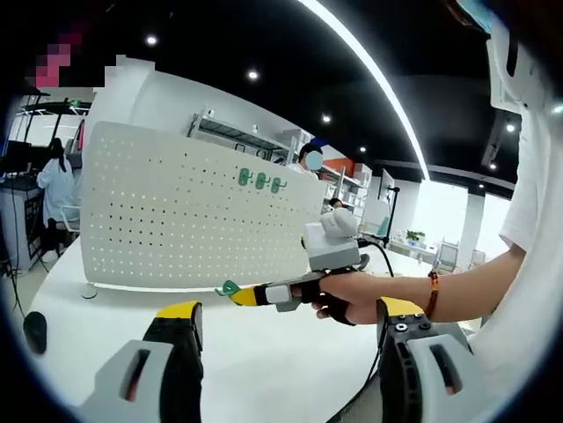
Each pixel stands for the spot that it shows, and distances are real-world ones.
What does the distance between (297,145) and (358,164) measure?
275.5 centimetres

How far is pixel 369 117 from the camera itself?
2.969m

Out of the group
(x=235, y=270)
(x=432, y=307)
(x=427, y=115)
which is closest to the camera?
(x=432, y=307)

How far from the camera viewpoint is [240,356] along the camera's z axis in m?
0.257

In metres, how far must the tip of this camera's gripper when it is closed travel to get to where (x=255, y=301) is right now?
0.124

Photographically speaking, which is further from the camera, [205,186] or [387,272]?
[387,272]

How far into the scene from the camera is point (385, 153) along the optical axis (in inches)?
169.85

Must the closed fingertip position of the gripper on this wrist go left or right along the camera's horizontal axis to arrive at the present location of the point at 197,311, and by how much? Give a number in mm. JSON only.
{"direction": "left", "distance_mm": 51}

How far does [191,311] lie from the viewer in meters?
0.087

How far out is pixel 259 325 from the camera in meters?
0.364

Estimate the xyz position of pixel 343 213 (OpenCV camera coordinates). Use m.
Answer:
(0.070, -0.003, 0.221)

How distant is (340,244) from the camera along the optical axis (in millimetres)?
218

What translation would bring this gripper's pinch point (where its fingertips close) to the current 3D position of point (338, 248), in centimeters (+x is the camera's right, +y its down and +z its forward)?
(6.5, -1.2, 9.1)

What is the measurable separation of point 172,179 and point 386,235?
221.8cm

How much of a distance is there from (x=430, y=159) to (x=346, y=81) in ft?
10.097

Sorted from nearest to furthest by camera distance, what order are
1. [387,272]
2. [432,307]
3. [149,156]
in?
[432,307]
[149,156]
[387,272]

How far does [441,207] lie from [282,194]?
5.574 metres

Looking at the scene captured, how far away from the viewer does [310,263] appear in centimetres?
22.0

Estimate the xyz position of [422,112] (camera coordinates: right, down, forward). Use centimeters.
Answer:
(225.0, -170.0, 208.0)

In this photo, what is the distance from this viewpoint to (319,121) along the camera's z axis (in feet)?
11.795

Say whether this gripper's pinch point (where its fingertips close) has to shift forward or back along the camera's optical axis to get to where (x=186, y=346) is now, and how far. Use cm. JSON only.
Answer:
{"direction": "back", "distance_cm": 6.6}

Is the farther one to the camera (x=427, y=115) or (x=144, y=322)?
(x=427, y=115)

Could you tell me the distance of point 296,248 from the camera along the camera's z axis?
0.625 m

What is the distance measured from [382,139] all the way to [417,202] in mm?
2289

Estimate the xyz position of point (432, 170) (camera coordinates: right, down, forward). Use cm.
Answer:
(380.5, -117.5, 362.3)

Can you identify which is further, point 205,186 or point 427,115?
point 427,115

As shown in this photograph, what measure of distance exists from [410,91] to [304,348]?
10.079 ft
